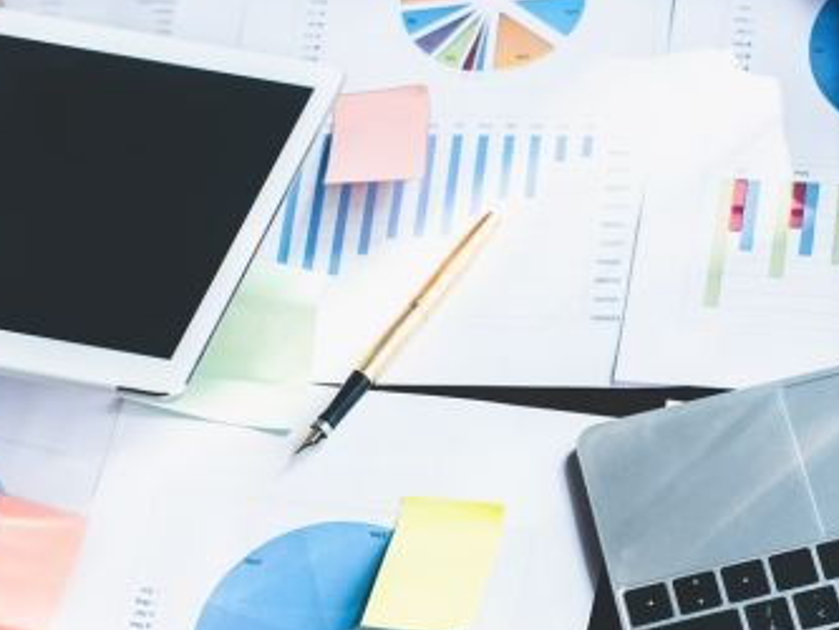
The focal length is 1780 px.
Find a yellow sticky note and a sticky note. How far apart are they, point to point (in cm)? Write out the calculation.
Yellow sticky note: at (434, 565), depth ≈ 68.1 cm
Sticky note: at (258, 354), depth ≈ 73.0 cm
Offset in the image plane ≈ 11.1 cm
Depth offset = 73.0 - 68.1 = 4.9 cm
Distance = sqrt(offset in the image plane^2 + depth offset^2) = sqrt(11.1^2 + 4.9^2) = 12.1 cm
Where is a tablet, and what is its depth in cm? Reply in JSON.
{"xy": [56, 205], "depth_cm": 69.0}
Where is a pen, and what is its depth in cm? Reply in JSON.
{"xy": [401, 328], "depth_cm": 72.3}
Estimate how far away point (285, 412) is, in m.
0.72
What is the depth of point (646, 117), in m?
0.76
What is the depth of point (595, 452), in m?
0.69
